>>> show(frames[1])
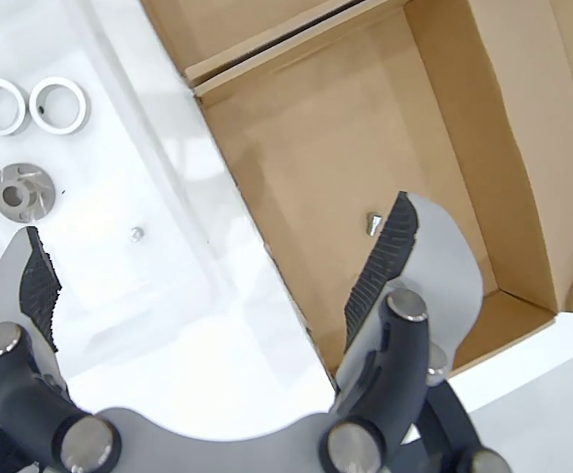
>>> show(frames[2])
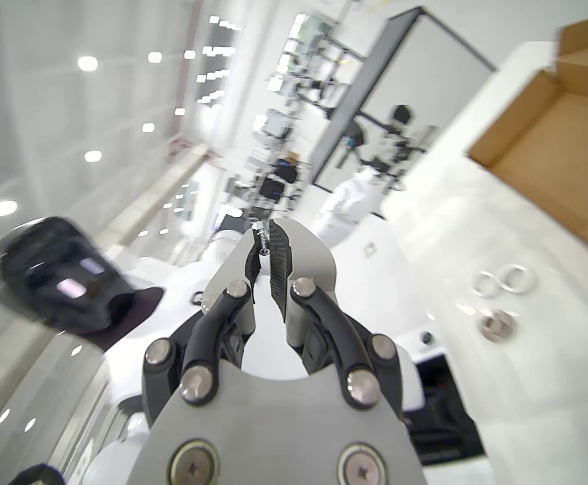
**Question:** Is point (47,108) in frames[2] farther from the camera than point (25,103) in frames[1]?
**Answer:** yes

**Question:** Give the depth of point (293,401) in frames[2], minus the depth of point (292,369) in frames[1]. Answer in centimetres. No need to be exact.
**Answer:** -34 centimetres

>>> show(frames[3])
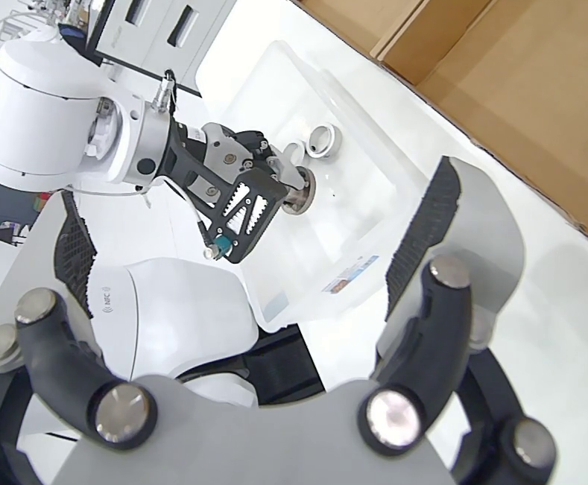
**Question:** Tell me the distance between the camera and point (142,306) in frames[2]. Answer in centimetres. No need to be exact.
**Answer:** 41 centimetres

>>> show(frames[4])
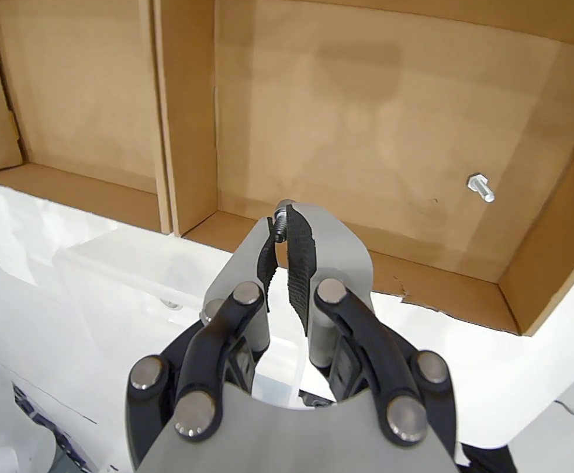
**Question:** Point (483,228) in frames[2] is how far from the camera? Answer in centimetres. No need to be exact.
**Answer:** 43 centimetres

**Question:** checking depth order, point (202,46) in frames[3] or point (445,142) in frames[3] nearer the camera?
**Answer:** point (445,142) in frames[3]

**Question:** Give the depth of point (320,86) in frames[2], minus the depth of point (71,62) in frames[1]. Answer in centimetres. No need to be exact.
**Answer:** 303 centimetres

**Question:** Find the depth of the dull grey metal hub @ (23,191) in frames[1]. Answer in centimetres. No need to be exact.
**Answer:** 27 centimetres

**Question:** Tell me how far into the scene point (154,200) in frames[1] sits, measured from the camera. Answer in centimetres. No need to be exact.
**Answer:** 31 centimetres

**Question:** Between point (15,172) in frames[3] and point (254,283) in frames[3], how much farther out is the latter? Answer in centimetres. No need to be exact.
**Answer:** 16 centimetres

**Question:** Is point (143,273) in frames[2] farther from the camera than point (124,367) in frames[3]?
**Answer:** yes

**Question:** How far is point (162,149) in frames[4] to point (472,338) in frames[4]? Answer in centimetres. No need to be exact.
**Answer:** 37 centimetres

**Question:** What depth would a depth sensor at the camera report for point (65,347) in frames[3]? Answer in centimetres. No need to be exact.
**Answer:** 7 centimetres

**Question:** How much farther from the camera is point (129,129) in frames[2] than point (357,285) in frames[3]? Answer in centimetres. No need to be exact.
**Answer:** 409 centimetres

